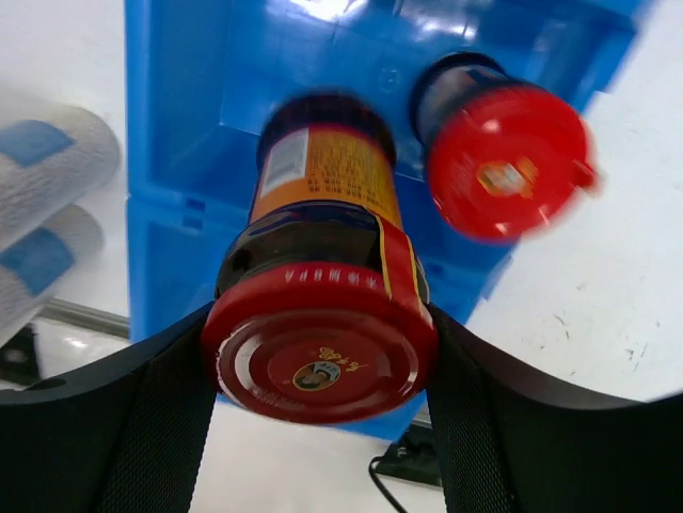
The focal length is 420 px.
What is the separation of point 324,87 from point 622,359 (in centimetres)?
37.8

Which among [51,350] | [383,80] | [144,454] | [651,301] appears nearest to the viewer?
[144,454]

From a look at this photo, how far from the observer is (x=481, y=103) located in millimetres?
160

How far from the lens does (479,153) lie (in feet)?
0.547

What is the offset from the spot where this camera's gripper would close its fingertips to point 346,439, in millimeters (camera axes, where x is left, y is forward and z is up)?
(-12, 352, -196)

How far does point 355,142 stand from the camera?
16.8 centimetres

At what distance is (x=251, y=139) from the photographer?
30.0 cm

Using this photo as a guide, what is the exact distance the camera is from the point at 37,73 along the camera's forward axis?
0.298 meters

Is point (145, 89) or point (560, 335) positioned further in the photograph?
point (560, 335)

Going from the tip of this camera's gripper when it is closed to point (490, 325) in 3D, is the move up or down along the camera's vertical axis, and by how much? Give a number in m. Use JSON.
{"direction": "down", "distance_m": 0.042}

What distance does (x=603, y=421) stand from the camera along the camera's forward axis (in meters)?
0.044

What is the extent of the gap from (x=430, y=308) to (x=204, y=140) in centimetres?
21.0

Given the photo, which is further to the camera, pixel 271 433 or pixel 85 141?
pixel 271 433

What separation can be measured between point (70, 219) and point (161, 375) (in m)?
0.318

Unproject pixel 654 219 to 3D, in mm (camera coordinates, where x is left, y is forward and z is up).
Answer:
(-246, 324, 34)

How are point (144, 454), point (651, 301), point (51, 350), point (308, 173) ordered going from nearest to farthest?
point (144, 454) < point (308, 173) < point (651, 301) < point (51, 350)

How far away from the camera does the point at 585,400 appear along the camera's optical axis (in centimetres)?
6.3

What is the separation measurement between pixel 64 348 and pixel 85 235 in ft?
0.584

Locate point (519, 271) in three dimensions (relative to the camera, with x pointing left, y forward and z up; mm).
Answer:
(-153, 360, -8)

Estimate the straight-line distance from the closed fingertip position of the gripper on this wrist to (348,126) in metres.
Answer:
0.079

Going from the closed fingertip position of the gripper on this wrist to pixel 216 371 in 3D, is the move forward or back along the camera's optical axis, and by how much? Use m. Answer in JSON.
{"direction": "back", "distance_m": 0.039}

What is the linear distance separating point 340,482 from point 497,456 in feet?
1.811

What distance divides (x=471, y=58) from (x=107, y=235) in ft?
1.076

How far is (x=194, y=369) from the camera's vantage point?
0.111m

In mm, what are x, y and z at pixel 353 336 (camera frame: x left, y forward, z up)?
(-3, 102, -18)

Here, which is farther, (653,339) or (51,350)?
(51,350)

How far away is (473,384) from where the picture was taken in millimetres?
84
